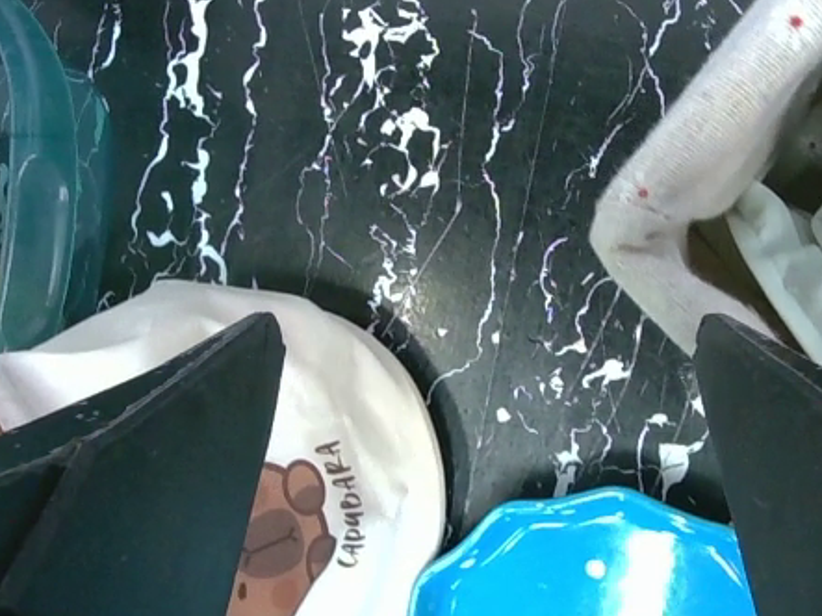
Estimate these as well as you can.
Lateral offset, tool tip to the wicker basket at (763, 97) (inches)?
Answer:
Right by 2.3in.
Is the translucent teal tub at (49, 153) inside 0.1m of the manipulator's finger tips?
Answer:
No.
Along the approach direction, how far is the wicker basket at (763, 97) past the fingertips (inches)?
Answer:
Roughly 1.5in.
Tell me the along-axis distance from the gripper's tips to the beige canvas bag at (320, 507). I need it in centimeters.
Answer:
Roughly 2.0cm.
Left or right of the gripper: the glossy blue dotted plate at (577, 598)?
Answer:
Right.
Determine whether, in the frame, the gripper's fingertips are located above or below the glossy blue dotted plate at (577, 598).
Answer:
Above.
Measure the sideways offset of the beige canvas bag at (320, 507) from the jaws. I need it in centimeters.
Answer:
Left by 6.5cm.
